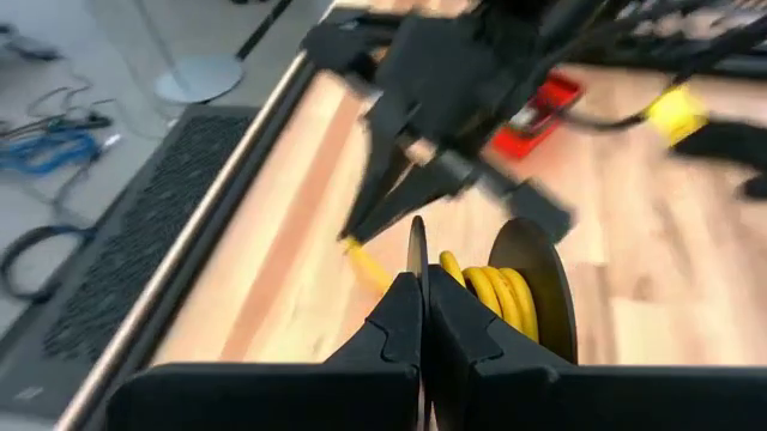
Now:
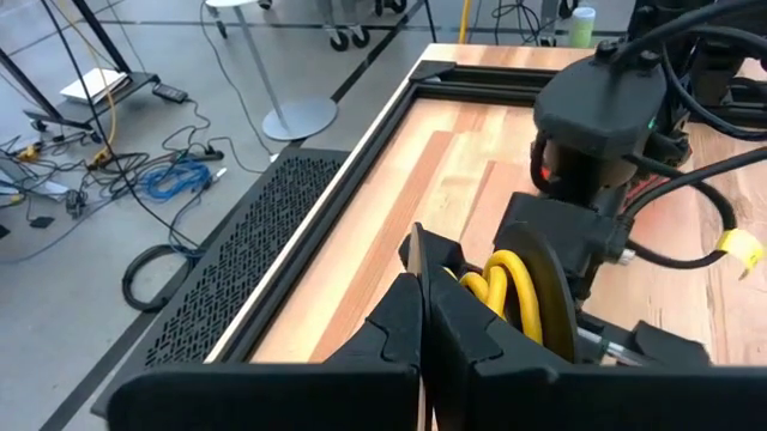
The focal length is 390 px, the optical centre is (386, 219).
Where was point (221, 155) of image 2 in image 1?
[108, 121]
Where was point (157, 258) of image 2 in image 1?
[38, 242]
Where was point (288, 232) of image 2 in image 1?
[201, 195]
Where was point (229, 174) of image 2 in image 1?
[122, 141]
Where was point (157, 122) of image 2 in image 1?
[18, 84]
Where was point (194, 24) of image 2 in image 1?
out of view
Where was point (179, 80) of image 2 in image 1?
[39, 32]
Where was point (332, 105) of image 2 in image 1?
[236, 66]
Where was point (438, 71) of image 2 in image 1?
[354, 15]
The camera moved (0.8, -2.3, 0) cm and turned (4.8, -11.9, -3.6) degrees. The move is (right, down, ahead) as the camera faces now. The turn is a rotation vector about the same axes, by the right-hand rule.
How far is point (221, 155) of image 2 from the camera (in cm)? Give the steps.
In image 1: (108, 121)
Lens distortion: small
With the camera's turn undone = (108, 121) rotated by (-4.8, 11.9, 3.6) degrees = (224, 151)
Disparity in y = 151 - 155 = -4 px, too small to triangulate
Depth by eye ~ 190.1 cm
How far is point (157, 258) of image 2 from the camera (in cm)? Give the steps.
In image 1: (38, 242)
Lens distortion: small
With the camera's turn undone = (38, 242) rotated by (-4.8, 11.9, 3.6) degrees = (159, 253)
Disparity in y = 253 - 258 = -5 px, too small to triangulate
Depth by eye ~ 151.8 cm
